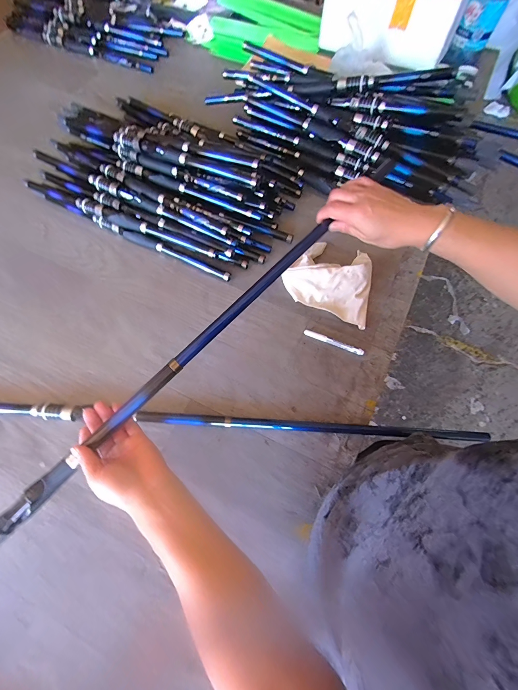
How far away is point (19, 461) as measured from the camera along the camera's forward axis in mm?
522

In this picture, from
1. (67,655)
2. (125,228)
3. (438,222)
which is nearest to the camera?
(438,222)

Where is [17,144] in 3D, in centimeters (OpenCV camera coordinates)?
(-62.8, -52.0, 76.8)

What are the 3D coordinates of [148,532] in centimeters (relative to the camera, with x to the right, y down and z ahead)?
(-11.9, 20.1, 31.8)

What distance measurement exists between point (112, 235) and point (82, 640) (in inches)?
29.00

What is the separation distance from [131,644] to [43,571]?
176mm

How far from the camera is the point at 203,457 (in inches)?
20.52

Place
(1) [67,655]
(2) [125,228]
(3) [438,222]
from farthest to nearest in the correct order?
(2) [125,228] → (1) [67,655] → (3) [438,222]

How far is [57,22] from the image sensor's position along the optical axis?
90.5 cm

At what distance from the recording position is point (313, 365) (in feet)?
1.898

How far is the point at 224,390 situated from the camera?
56.5 cm

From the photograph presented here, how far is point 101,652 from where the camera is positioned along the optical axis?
433 mm

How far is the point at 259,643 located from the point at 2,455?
53.2 centimetres

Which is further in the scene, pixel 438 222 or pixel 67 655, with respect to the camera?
pixel 67 655

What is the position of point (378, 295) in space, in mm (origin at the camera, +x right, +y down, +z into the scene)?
(256, -106, 633)

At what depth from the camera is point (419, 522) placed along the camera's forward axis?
0.234 m

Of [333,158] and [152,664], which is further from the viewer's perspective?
[333,158]

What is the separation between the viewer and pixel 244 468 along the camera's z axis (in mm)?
517

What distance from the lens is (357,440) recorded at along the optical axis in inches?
20.95

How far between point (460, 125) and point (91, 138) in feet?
2.679

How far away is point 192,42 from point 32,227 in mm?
790

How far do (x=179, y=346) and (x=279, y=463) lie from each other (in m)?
0.290
